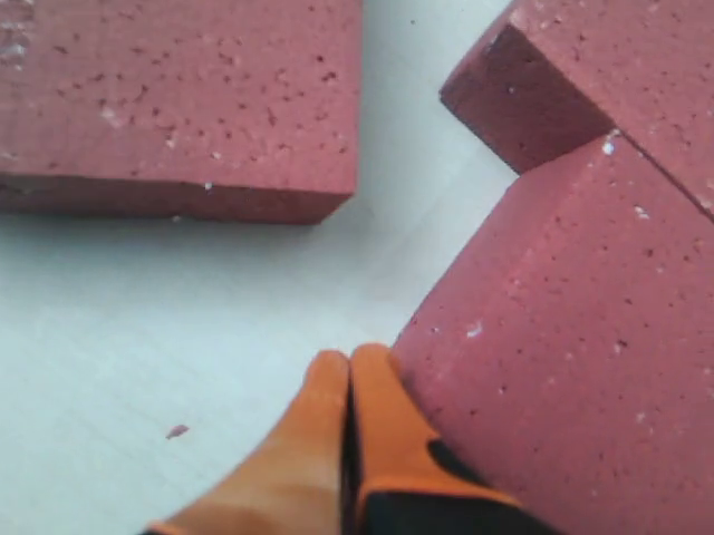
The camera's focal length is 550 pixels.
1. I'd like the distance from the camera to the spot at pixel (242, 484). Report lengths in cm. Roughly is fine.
7
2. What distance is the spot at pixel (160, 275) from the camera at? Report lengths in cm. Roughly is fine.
16
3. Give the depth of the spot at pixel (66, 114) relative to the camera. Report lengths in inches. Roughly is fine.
4
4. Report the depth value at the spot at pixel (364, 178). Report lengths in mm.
173
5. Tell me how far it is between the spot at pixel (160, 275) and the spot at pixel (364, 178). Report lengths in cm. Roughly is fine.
7
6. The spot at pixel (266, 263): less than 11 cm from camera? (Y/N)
N
